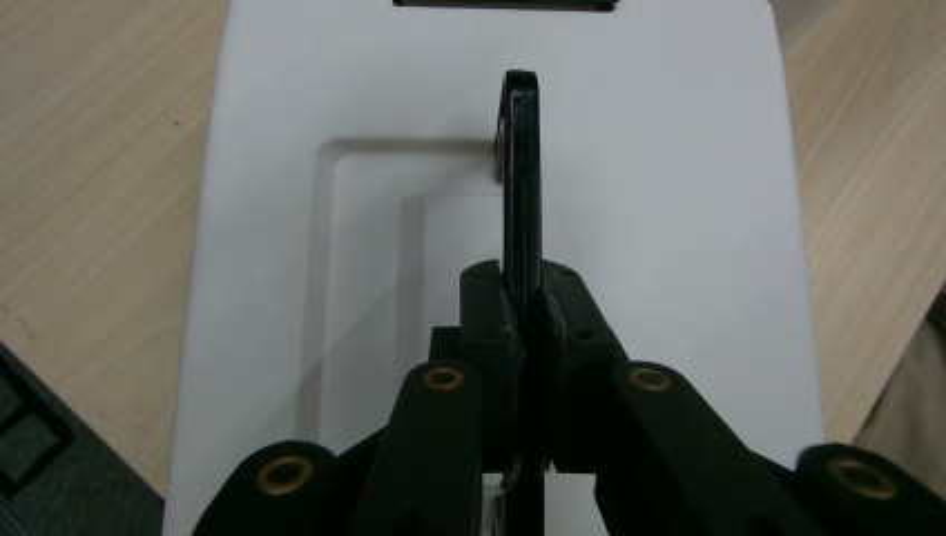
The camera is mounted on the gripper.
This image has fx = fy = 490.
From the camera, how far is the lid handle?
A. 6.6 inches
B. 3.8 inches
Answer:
B.
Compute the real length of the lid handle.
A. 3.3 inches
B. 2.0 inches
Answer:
B.
